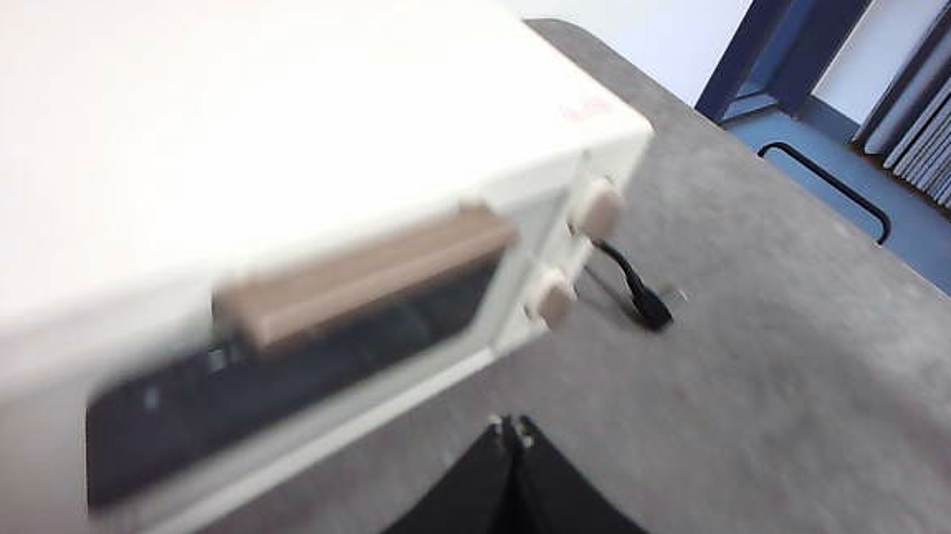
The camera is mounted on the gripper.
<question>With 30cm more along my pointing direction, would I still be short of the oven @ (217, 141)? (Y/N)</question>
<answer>N</answer>
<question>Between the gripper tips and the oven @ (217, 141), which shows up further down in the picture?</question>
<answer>the gripper tips</answer>
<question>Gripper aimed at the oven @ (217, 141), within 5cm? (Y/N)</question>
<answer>N</answer>
